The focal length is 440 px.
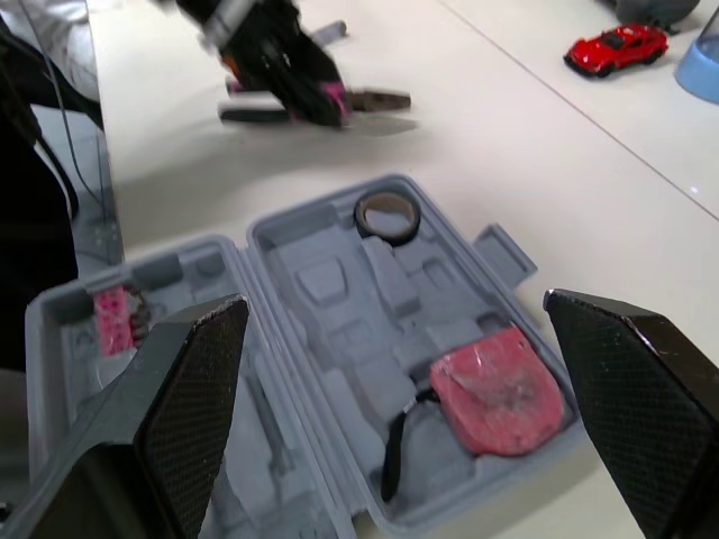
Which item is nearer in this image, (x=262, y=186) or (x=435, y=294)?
(x=435, y=294)

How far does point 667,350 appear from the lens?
6.6 cm

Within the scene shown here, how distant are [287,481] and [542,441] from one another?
0.388 feet

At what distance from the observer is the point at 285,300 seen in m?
0.261

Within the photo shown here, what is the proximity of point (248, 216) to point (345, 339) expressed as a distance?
126 mm

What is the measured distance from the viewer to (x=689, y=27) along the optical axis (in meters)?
0.479

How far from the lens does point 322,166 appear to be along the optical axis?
345mm

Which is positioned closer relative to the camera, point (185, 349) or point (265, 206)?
point (185, 349)

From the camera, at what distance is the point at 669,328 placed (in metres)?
0.071

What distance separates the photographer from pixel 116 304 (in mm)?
255

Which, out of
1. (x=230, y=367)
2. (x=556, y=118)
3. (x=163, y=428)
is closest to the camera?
(x=163, y=428)

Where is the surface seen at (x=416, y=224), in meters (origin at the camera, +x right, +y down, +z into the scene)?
(0.036, -0.031, 0.287)

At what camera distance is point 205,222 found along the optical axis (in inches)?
12.35

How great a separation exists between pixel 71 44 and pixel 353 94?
763 mm

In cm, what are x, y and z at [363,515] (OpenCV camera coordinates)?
(0.1, 10.7, 19.2)

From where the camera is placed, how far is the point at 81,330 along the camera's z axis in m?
0.258

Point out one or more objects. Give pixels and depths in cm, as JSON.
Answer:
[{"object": "tape measure", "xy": [494, 387], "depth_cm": 21.5}]

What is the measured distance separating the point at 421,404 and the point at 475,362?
0.035 meters
